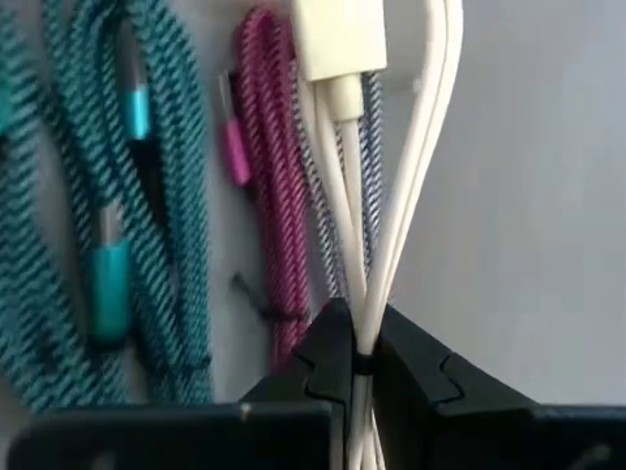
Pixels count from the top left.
Q: Quick one: depth of pixel (x=81, y=327)? In centimeters, please. Digits only.
A: 9.0
Q: distance from camera to pixel (x=296, y=170)? In centimeters, please. Digits only.
A: 12.1
Q: For this image, determine the depth of pixel (x=346, y=171). In centimeters, please. Digits only.
A: 8.3
Q: whether pixel (x=86, y=55) is farther from the viewer than pixel (x=318, y=447)
Answer yes or no.
A: Yes.
Q: What's the range from the camera to pixel (x=46, y=308)? In centimeters, please. Digits only.
A: 8.3
